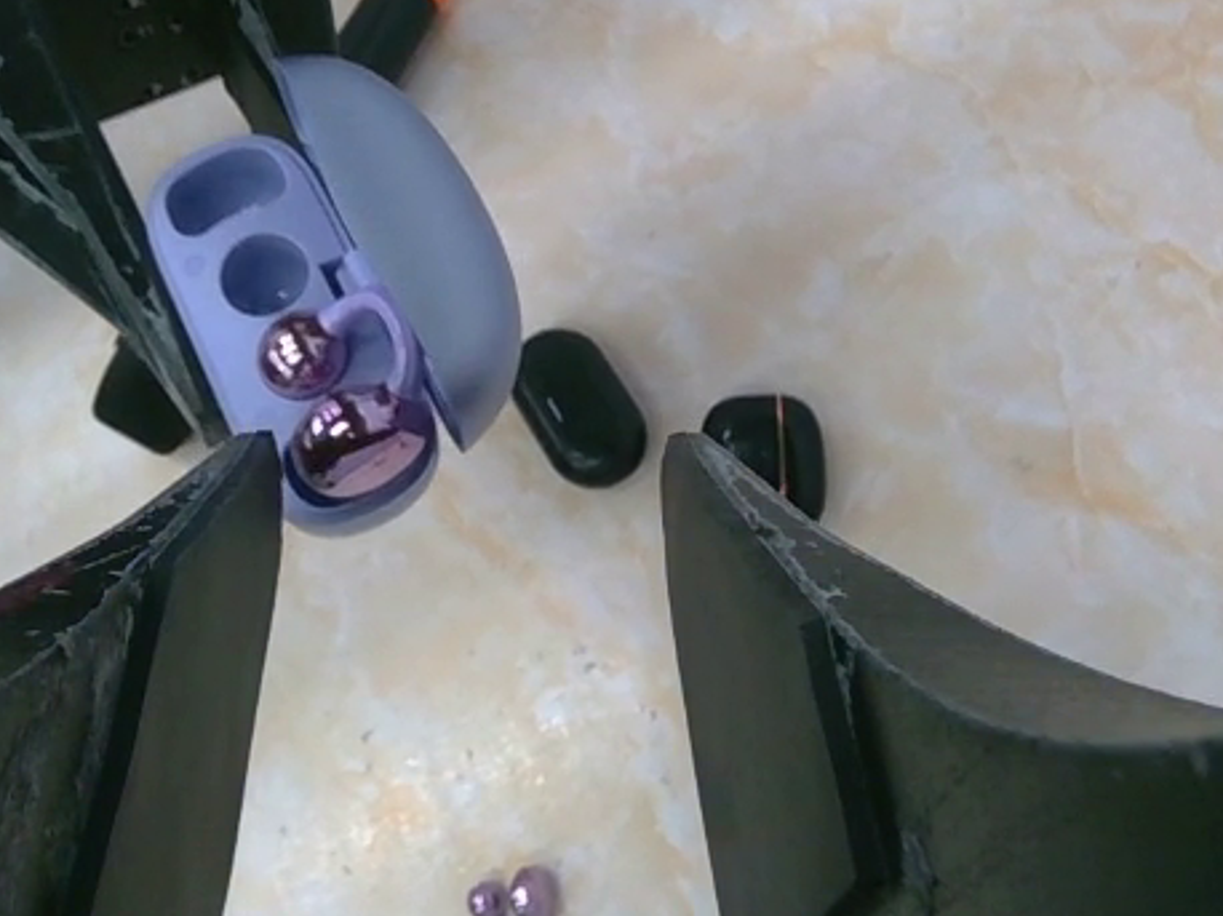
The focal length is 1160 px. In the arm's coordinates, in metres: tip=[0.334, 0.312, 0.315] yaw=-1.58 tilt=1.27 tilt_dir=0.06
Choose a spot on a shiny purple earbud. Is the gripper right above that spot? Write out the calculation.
Shiny purple earbud: pixel (364, 436)
Where the gripper would land: (473, 459)
Offset right in the image: about -0.017 m
Offset up in the image: about 0.005 m
Image right, in the arm's axes = (cos(yaw), sin(yaw)) = (cos(-1.58), sin(-1.58)) = (-0.009, -1.000)
Image up, in the arm's axes = (-sin(yaw), cos(yaw)) = (1.000, -0.009)
Move = offset right * image right + offset up * image up = -0.017 * (-0.009, -1.000) + 0.005 * (1.000, -0.009) = (0.005, 0.017) m
New position = tip + move = (0.334, 0.312) + (0.005, 0.017) = (0.339, 0.329) m
Distance to move = sqrt(0.005^2 + 0.017^2) = 0.018 m
Lined up (within 0.02 m)? 0.018 < 0.02, so yes
